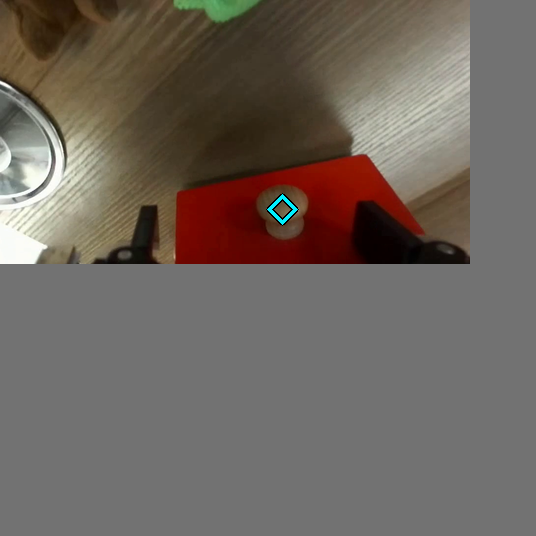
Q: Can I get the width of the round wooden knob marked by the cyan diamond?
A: 23 millimetres
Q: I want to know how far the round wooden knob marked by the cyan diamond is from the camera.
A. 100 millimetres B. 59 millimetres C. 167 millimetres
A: C.
